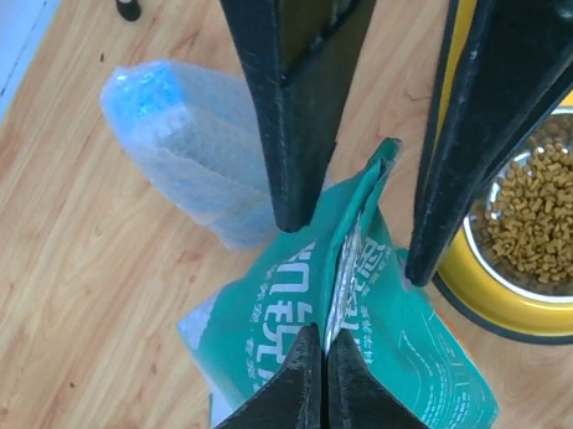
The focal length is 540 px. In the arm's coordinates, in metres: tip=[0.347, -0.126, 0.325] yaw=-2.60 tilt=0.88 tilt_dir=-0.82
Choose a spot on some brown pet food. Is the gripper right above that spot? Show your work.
Brown pet food: at (552, 229)
Going straight down, the gripper lands at: (417, 283)
Gap right in the picture ≈ 0.103 m
Gap up in the picture ≈ 0.044 m
Picture right, in the arm's axes = (cos(yaw), sin(yaw)) = (cos(-2.60), sin(-2.60)) = (-0.857, -0.516)
Picture up, in the arm's axes = (-sin(yaw), cos(yaw)) = (0.516, -0.857)
Move = gap right * picture right + gap up * picture up = 0.103 * (-0.857, -0.516) + 0.044 * (0.516, -0.857) = (-0.066, -0.091) m
Goal = tip + move = (0.347, -0.126) + (-0.066, -0.091) = (0.281, -0.217) m
Length of the move = sqrt((-0.066)^2 + (-0.091)^2) = 0.112 m
Lined up (within 0.02 m)? 0.112 >= 0.02, so no
